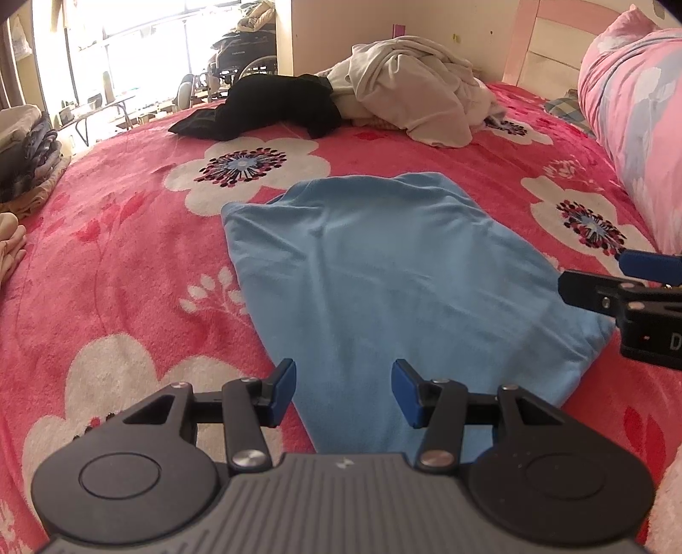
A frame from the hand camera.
Input: does the spot at pixel (334,287) sit further than 11 cm away from the lens
Output: yes
Input: What is the depth value of the spot at pixel (484,325) in centimeters?
Output: 19.6
Input: If I'm looking through this camera, how far away is the spot at pixel (238,421) in centimeters?
Output: 7.6
Input: in the picture how much farther away the spot at pixel (430,265) is than the spot at pixel (320,539)
In centimeters, please.
Output: 19.8
Input: what's the real distance the spot at pixel (238,421) to the spot at pixel (320,539)
In centimeters, please.
Output: 4.3
Input: Along the viewing direction, how far away is the spot at pixel (200,121) in centimeters?
Output: 50.5
